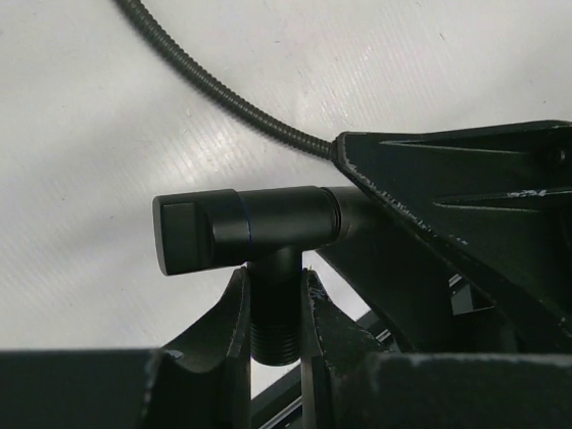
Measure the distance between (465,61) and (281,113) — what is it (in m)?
0.178

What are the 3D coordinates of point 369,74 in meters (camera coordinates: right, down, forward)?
(0.066, -0.112, 0.324)

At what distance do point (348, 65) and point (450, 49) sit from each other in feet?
0.329

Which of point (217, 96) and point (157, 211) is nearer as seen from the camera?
point (157, 211)

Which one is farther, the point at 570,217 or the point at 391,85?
the point at 391,85

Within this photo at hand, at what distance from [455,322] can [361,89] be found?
22.2 cm

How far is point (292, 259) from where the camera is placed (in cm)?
13.0

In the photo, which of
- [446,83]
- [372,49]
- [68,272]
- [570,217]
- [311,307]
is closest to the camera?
[311,307]

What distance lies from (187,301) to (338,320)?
0.214 m

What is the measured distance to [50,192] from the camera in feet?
0.834

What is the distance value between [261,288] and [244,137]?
0.184 meters

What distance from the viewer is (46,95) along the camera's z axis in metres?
0.250

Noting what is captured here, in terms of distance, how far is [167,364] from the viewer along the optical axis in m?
0.040

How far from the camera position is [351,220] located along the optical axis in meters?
0.138

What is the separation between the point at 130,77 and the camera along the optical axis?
10.45 inches

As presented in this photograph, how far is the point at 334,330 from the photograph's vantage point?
0.291ft

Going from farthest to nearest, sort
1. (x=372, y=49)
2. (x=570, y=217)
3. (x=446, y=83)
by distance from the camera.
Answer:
(x=446, y=83) → (x=372, y=49) → (x=570, y=217)

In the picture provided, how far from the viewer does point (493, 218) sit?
12.6cm

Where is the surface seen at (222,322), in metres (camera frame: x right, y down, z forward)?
(-0.015, 0.026, 0.094)

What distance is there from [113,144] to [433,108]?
0.257m

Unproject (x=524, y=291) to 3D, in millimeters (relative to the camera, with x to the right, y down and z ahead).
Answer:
(68, 22, 112)

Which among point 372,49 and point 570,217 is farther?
point 372,49

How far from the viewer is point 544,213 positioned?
13.0 cm
